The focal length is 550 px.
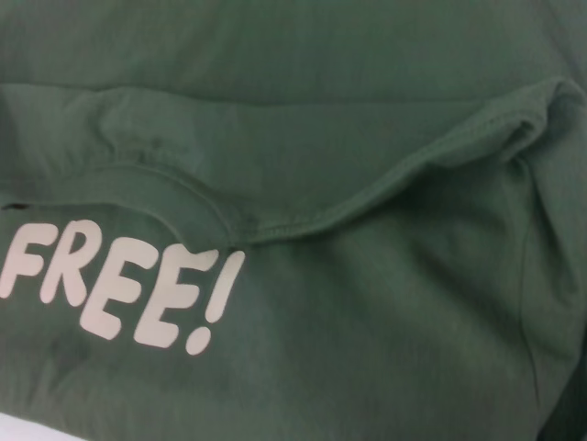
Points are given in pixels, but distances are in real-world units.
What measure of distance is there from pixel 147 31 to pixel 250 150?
135 mm

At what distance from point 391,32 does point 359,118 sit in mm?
50

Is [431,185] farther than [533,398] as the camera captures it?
Yes

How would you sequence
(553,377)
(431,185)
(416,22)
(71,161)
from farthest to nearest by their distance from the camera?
(71,161)
(416,22)
(431,185)
(553,377)

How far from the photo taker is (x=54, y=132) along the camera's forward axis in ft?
1.23

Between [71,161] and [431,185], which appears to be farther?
[71,161]

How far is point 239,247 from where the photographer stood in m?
0.28

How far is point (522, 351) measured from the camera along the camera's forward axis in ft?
0.69

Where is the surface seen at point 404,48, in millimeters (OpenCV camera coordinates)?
(54, -88, 282)

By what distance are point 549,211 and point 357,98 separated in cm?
11.0

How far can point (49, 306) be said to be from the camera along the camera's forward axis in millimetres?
322

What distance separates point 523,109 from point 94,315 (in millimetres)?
237

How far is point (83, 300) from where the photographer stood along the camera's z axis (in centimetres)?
31.2

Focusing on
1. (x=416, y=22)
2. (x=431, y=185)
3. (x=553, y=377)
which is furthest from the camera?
(x=416, y=22)

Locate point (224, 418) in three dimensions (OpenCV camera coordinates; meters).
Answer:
(-0.033, 0.088, 0.251)

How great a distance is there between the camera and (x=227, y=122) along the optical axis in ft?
1.03

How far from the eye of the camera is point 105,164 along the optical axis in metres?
0.34

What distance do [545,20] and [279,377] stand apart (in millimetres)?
199

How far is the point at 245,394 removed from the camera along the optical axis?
0.25 meters

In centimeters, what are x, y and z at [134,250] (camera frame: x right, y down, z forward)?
(-9.1, 1.6, 31.0)

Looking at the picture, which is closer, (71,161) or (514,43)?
(514,43)

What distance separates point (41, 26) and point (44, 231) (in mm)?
179

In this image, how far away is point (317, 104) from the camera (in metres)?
0.29
